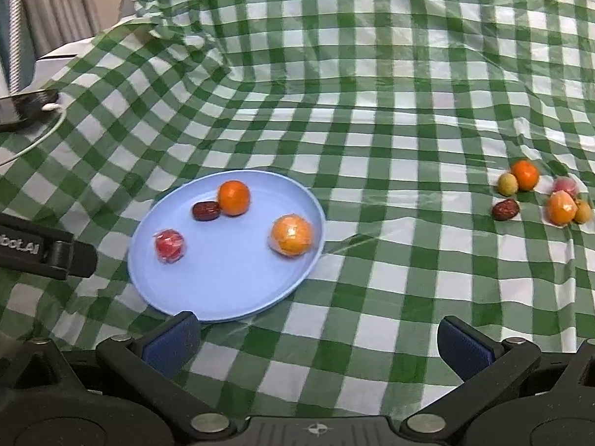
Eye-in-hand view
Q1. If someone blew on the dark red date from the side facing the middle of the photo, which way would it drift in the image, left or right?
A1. left

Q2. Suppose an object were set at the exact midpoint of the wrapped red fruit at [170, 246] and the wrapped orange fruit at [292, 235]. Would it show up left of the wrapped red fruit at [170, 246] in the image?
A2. no

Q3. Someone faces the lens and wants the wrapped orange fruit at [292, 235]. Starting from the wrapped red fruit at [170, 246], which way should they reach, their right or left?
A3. left

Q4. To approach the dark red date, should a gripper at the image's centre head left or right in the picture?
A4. left

